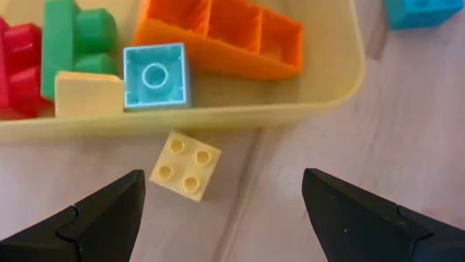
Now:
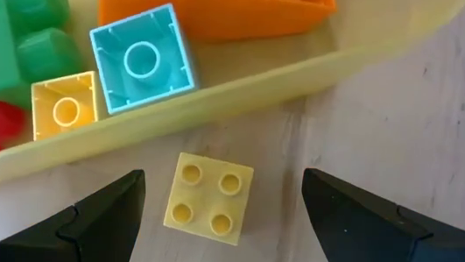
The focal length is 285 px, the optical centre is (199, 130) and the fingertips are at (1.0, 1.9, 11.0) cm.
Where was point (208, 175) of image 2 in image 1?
[188, 149]
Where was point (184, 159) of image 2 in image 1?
[173, 136]
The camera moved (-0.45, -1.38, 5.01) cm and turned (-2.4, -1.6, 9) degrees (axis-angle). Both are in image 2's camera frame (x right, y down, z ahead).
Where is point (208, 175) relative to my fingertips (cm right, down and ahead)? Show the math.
Same point in image 1: (188, 149)
Lens distortion: small
With the camera's turn undone = (188, 149) rotated by (2.4, 1.6, -9) degrees = (198, 138)
Disparity in y = 138 - 175 = -37 px
Pixels from centre = 138 - 130 = 8 px
Depth = (focal length * move down - pixels from centre * move ahead) / disparity = (285 * (-1.38) - 8 * 5.01) / (-37) = (-393.3 - 40.08) / (-37) = -433.38 / (-37) = 11.7 cm
Right of the camera = (x - centre x) * depth / focal length = (208 - 199) * 11.7 / 285 = 0.4 cm
Down from the camera = (y - centre y) * depth / focal length = (175 - 130) * 11.7 / 285 = 1.8 cm
Offset = (right, down, depth) - fingertips = (0.4, 1.8, 11.7) - (1.0, 1.9, 11.0) = (-0.6, -0.1, 0.7) cm
Between the fingers? maybe
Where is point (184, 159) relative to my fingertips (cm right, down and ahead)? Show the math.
Same point in image 1: (173, 136)
Lens distortion: small
With the camera's turn undone = (173, 136) rotated by (2.4, 1.6, -9) degrees = (181, 127)
Disparity in y = 127 - 159 = -32 px
Pixels from centre = 127 - 130 = -3 px
Depth = (focal length * move down - pixels from centre * move ahead) / disparity = (285 * (-1.38) - (-3) * 5.01) / (-32) = (-393.3 - (-15.03)) / (-32) = -378.27 / (-32) = 11.8 cm
Right of the camera = (x - centre x) * depth / focal length = (184 - 199) * 11.8 / 285 = -0.6 cm
Down from the camera = (y - centre y) * depth / focal length = (159 - 130) * 11.8 / 285 = 1.2 cm
Offset = (right, down, depth) - fingertips = (-0.6, 1.2, 11.8) - (1.0, 1.9, 11.0) = (-1.6, -0.7, 0.8) cm
Between the fingers? maybe
